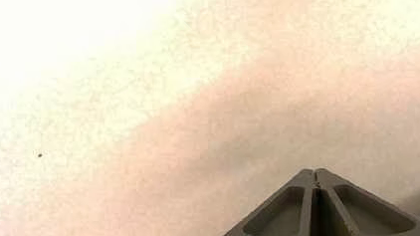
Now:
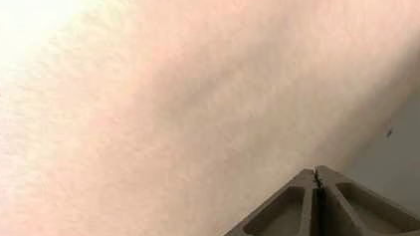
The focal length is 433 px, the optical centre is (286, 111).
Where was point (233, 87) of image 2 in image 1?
[243, 188]
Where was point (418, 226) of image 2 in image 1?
on the gripper
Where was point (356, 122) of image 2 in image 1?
hidden
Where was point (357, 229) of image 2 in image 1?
on the gripper
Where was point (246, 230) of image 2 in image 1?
on the gripper
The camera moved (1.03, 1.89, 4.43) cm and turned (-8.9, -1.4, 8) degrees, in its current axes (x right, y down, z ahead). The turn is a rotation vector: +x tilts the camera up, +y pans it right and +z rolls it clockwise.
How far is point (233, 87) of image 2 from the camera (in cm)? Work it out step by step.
In image 1: (243, 188)
Lens distortion: small
With the camera's turn undone = (243, 188) rotated by (8.9, 1.4, -8) degrees = (261, 124)
Shift in y = 124 − 87 = 37 px
Pixels from centre = 124 − 111 = 13 px
Depth = (focal length × move down − pixels from centre × move ahead) ÷ shift = (433 × 1.89 − 13 × 4.43) ÷ 37 = (818.37 − 57.59) ÷ 37 = 760.78 ÷ 37 = 20.6 cm
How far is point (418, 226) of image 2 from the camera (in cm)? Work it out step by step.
In image 1: it moves with the camera, so can't triangulate
Estimated depth ≈ 9.2 cm
